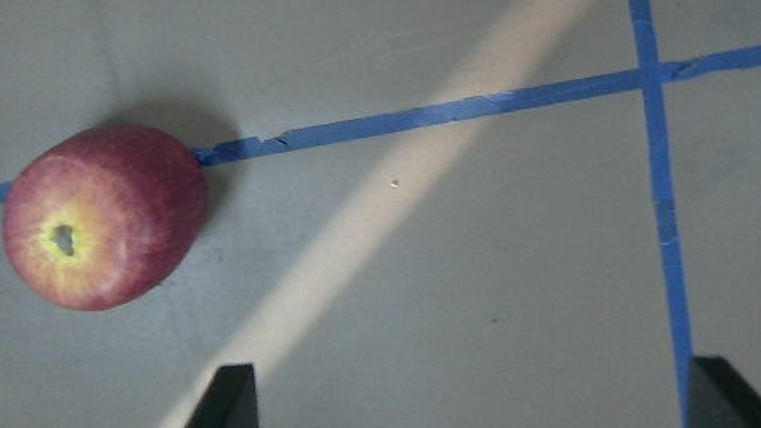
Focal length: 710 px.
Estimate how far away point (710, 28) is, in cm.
33.4
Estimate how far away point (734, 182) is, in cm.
34.8
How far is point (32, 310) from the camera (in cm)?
34.8
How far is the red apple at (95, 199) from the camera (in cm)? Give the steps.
Actual size: about 6.8 cm
Endpoints: (59, 145), (153, 286)
Apparent size = sqrt((153 - 59)^2 + (286 - 145)^2) = 169 px
Depth = focal length * actual size / apparent size = 710 * 6.8 / 169 = 28.6 cm
